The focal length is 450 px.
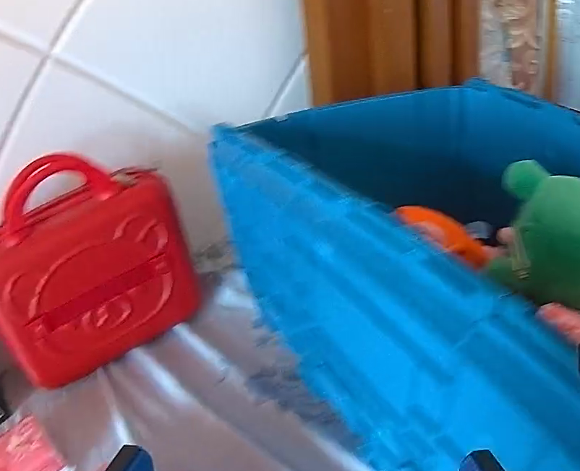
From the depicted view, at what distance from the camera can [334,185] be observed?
296 millimetres

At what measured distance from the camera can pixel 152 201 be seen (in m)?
0.553

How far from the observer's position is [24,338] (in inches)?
18.93

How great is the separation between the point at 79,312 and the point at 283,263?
309 millimetres

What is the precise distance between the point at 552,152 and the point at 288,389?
1.504 feet

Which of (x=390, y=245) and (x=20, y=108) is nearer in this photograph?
(x=390, y=245)

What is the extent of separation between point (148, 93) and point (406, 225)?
0.570m

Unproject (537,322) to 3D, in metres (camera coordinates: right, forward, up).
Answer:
(0.106, 0.166, -0.033)

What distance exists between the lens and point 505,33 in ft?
3.404

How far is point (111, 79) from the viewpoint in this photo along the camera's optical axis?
62.3 centimetres

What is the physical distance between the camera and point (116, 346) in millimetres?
572

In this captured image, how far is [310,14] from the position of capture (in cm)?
72.7

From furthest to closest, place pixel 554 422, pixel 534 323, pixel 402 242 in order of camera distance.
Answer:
1. pixel 402 242
2. pixel 534 323
3. pixel 554 422

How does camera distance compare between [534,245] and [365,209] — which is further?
[534,245]

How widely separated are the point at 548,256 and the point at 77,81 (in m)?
0.640

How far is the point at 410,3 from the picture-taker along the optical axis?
77.1 centimetres

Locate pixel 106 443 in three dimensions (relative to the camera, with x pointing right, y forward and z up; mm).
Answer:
(-229, 467, -243)

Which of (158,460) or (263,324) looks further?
(263,324)

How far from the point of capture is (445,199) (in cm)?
64.4

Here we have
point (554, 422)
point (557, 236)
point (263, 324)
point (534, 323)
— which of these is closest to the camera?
point (554, 422)

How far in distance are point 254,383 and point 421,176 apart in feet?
1.206

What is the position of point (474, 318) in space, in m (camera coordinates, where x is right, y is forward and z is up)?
(0.084, 0.188, -0.035)

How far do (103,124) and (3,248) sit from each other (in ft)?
0.863
